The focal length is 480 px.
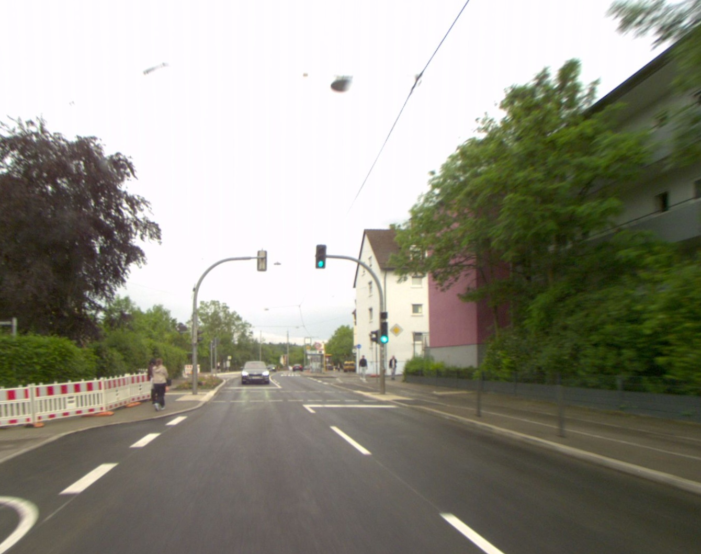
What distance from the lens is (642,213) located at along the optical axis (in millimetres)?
19871

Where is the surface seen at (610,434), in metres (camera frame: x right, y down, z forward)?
(5.25, 3.35, 10.76)

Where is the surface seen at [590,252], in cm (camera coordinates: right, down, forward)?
(722, -56, 1711)

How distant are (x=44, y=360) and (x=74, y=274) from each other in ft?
16.5

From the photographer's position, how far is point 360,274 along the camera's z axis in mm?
54409

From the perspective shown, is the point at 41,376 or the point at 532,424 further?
the point at 41,376

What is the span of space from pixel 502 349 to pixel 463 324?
547 centimetres

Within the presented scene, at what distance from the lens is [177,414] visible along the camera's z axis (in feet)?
43.1

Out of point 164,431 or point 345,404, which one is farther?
point 345,404

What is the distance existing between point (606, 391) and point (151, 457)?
12950mm

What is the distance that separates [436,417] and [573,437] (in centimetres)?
352

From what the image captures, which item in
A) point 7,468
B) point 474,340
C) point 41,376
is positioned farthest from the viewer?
point 474,340

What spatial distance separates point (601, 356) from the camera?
49.2 feet

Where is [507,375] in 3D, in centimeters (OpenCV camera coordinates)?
(588, 395, 1980)

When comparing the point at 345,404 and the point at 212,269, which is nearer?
the point at 345,404

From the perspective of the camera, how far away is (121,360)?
18.3 metres

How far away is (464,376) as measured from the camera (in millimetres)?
23771

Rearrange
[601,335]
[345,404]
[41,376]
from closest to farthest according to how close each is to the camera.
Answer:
[41,376]
[601,335]
[345,404]

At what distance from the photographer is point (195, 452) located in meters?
7.86

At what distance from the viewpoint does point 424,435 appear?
10.1m

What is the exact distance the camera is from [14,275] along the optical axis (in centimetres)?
1393

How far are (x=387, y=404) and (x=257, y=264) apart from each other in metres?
8.42

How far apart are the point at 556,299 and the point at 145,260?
16959 millimetres
